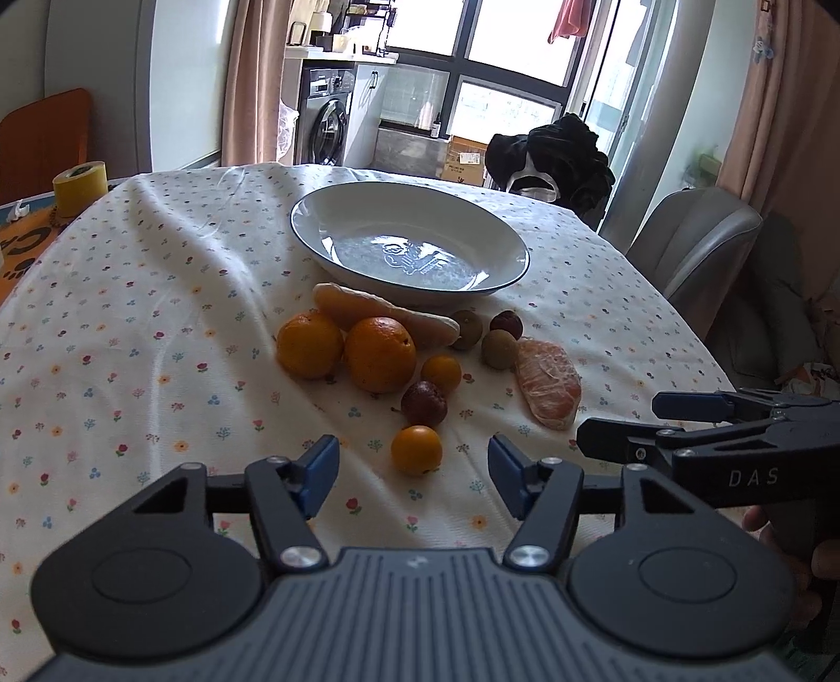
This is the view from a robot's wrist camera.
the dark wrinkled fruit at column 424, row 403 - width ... 2.3 cm
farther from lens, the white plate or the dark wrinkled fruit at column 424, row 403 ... The white plate
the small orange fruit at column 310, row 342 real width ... 3.8 cm
